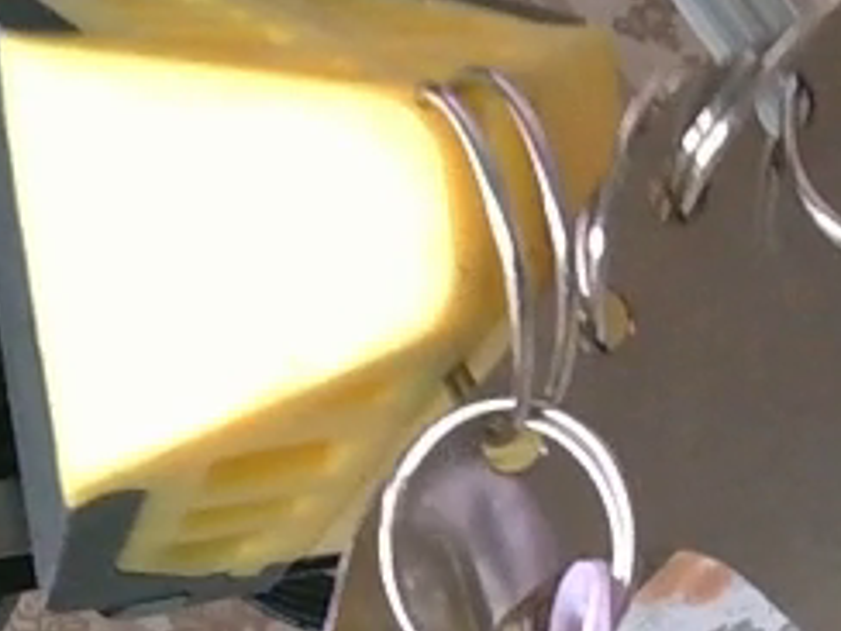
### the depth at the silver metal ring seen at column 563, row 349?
8.7 centimetres

